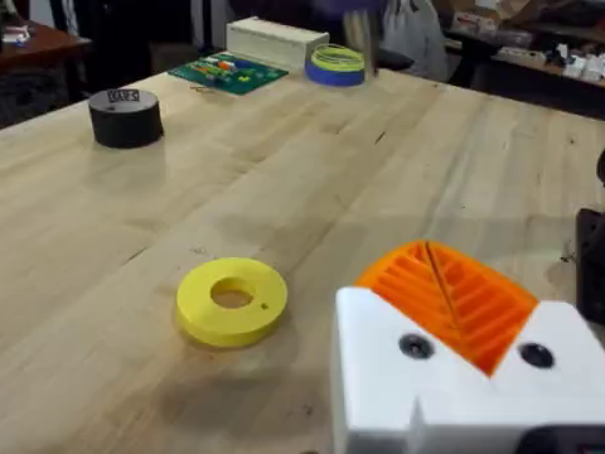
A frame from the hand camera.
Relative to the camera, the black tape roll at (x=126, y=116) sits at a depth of 565 millimeters.
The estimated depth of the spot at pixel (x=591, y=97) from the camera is 1758 millimeters.
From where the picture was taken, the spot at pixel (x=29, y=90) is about 2815 millimeters away.
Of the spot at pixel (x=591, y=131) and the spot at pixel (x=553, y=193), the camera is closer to the spot at pixel (x=553, y=193).
